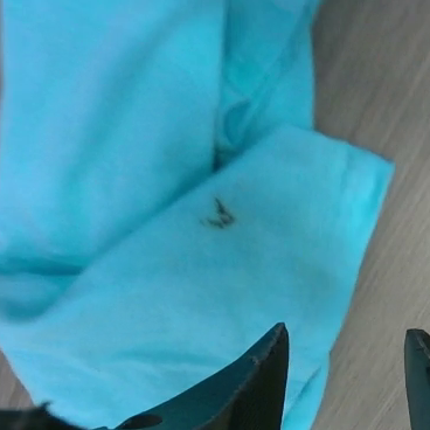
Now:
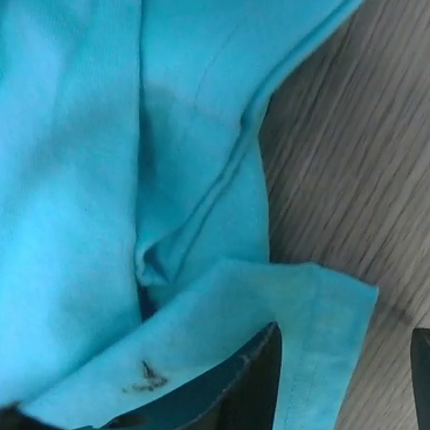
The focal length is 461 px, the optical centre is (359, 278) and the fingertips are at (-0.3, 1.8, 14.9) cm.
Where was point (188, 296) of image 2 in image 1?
[255, 151]
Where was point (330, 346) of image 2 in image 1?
[354, 211]
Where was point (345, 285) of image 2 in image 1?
[369, 161]
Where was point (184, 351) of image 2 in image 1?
[247, 194]
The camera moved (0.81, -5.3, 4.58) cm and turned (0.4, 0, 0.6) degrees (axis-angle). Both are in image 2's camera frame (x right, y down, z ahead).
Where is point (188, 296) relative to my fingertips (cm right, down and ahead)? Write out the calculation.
Same point in image 1: (255, 151)
Lens distortion: small
With the camera's turn undone = (255, 151) rotated by (-0.4, 0, -0.6) degrees = (254, 156)
Disparity in y = 156 - 296 = -140 px
Pixels from centre = 156 - 278 = -122 px
Depth = (focal length * move down - pixels from centre * move ahead) / disparity = (461 * (-5.3) - (-122) * 4.58) / (-140) = (-2443.3 - (-558.76)) / (-140) = -1884.54 / (-140) = 13.5 cm
Right of the camera = (x - centre x) * depth / focal length = (188 - 359) * 13.5 / 461 = -5.0 cm
Down from the camera = (y - centre y) * depth / focal length = (296 - 278) * 13.5 / 461 = 0.5 cm
From the fingertips = (right, down, depth) - fingertips = (-5.0, 0.5, 13.5) - (-0.3, 1.8, 14.9) = (-4.7, -1.3, -1.4) cm
Would closing now pinch that exact spot? no
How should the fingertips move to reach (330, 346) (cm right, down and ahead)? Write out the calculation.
Same point in image 1: (354, 211)
Lens distortion: small
With the camera's turn undone = (354, 211) rotated by (-0.4, 0, -0.6) degrees = (353, 214)
Disparity in y = 214 - 346 = -132 px
Pixels from centre = 214 - 278 = -64 px
Depth = (focal length * move down - pixels from centre * move ahead) / disparity = (461 * (-5.3) - (-64) * 4.58) / (-132) = (-2443.3 - (-293.12)) / (-132) = -2150.18 / (-132) = 16.3 cm
Right of the camera = (x - centre x) * depth / focal length = (330 - 359) * 16.3 / 461 = -1.0 cm
Down from the camera = (y - centre y) * depth / focal length = (346 - 278) * 16.3 / 461 = 2.4 cm
From the fingertips = (right, down, depth) - fingertips = (-1.0, 2.4, 16.3) - (-0.3, 1.8, 14.9) = (-0.7, 0.6, 1.4) cm
Would closing now pinch that exact spot? maybe
